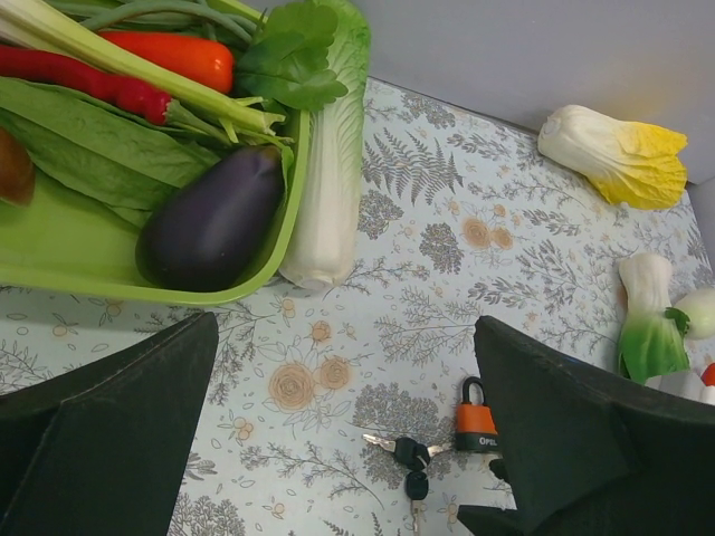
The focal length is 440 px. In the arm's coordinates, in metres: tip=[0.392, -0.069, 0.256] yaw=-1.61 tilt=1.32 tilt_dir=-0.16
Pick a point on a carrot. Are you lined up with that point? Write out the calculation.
Carrot: at (202, 60)
Going straight down, the gripper lands at: (217, 403)
Gap right in the picture: about -0.060 m
Gap up in the picture: about 0.250 m
Picture right, in the arm's axes = (cos(yaw), sin(yaw)) = (cos(-1.61), sin(-1.61)) = (-0.039, -0.999)
Picture up, in the arm's axes = (-sin(yaw), cos(yaw)) = (0.999, -0.039)
Move = gap right * picture right + gap up * picture up = -0.060 * (-0.039, -0.999) + 0.250 * (0.999, -0.039) = (0.252, 0.050) m
Target = tip + move = (0.392, -0.069) + (0.252, 0.050) = (0.644, -0.019) m
Distance to move = sqrt(0.252^2 + 0.050^2) = 0.257 m
Lined up (within 0.02 m)? 0.257 >= 0.02, so no
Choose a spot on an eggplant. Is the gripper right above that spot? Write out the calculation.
Eggplant: at (202, 239)
Going straight down, the gripper lands at: (217, 403)
Gap right in the picture: about -0.036 m
Gap up in the picture: about 0.101 m
Picture right, in the arm's axes = (cos(yaw), sin(yaw)) = (cos(-1.61), sin(-1.61)) = (-0.039, -0.999)
Picture up, in the arm's axes = (-sin(yaw), cos(yaw)) = (0.999, -0.039)
Move = gap right * picture right + gap up * picture up = -0.036 * (-0.039, -0.999) + 0.101 * (0.999, -0.039) = (0.102, 0.032) m
Target = tip + move = (0.392, -0.069) + (0.102, 0.032) = (0.494, -0.037) m
Distance to move = sqrt(0.102^2 + 0.032^2) = 0.107 m
Lined up (within 0.02 m)? 0.107 >= 0.02, so no
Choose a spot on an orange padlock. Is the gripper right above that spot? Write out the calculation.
Orange padlock: at (475, 436)
Going straight down, the gripper lands at: (217, 403)
Gap right in the picture: about 0.231 m
Gap up in the picture: about -0.018 m
Picture right, in the arm's axes = (cos(yaw), sin(yaw)) = (cos(-1.61), sin(-1.61)) = (-0.039, -0.999)
Picture up, in the arm's axes = (-sin(yaw), cos(yaw)) = (0.999, -0.039)
Move = gap right * picture right + gap up * picture up = 0.231 * (-0.039, -0.999) + (-0.018) * (0.999, -0.039) = (-0.027, -0.230) m
Target = tip + move = (0.392, -0.069) + (-0.027, -0.230) = (0.365, -0.299) m
Distance to move = sqrt((-0.027)^2 + (-0.230)^2) = 0.232 m
Lined up (within 0.02 m)? 0.232 >= 0.02, so no
